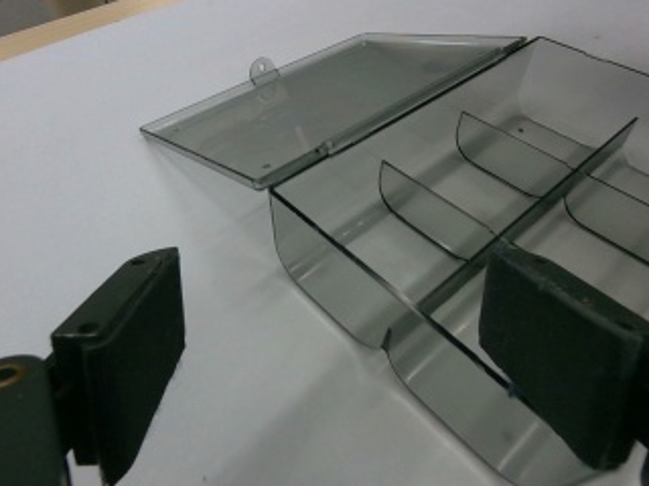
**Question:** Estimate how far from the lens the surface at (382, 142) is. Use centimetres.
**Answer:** Its depth is about 18.9 cm.

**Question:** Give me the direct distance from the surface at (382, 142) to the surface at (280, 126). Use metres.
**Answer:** Just about 0.087 m.

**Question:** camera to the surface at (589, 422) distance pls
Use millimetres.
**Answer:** Approximately 71 mm.

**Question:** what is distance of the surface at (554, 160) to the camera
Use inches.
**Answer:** I'd say 8.0 in.

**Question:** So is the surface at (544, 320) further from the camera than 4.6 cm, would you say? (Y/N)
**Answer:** Y

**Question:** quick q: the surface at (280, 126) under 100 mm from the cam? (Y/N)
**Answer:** N

